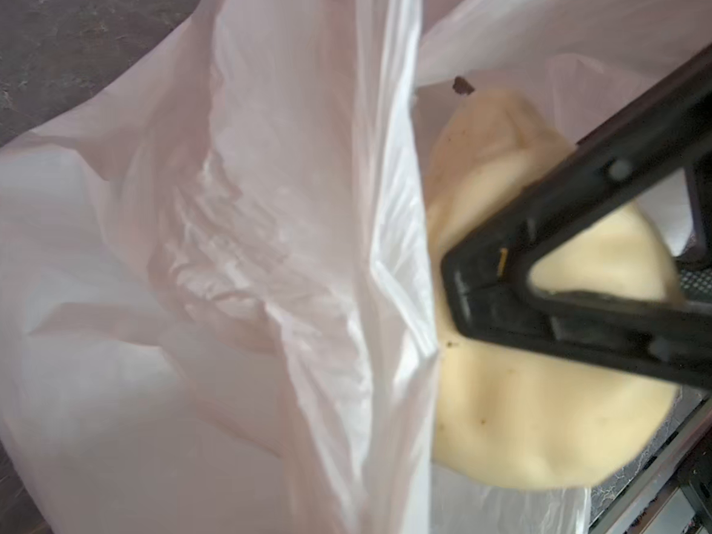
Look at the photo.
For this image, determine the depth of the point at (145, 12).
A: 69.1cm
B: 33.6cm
B
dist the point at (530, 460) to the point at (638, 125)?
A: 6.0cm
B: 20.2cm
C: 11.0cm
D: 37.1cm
A
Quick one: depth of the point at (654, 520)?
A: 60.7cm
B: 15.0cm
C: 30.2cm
C
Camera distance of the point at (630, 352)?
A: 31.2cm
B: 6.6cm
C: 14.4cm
B
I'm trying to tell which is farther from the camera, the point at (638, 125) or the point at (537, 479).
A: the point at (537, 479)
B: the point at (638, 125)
A
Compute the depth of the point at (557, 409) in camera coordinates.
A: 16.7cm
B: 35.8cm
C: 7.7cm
C
